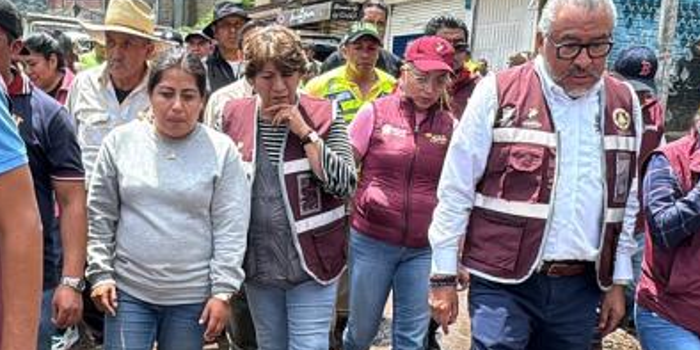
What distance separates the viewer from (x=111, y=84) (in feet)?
13.8

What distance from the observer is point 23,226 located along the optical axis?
171cm

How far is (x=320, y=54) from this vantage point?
14.6 metres

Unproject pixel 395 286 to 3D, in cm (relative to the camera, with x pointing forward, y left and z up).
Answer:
(380, -21, -54)

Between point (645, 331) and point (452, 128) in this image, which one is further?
point (452, 128)

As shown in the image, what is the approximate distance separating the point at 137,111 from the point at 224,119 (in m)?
1.06

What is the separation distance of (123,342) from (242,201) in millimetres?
687

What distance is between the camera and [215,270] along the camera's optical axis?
2.90 m

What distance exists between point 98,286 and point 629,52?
3.41 m

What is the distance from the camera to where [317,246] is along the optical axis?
3.18m

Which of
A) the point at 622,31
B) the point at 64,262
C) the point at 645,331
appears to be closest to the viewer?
the point at 64,262

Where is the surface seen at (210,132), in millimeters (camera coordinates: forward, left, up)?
(3052, 540, 157)

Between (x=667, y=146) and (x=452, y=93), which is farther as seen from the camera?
(x=452, y=93)

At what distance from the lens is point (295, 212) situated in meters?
3.17

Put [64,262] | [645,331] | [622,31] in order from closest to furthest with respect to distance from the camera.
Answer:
[64,262] → [645,331] → [622,31]

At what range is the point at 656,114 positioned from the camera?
3.46m

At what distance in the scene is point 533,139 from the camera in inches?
113

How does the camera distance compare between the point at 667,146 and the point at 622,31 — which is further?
the point at 622,31

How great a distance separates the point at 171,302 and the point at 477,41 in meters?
16.7

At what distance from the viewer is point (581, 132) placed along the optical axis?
294 cm

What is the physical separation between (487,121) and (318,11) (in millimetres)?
21427

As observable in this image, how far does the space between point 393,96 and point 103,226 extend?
64.1 inches

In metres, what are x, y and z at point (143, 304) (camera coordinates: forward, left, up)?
(2.87, 0.77, -0.48)
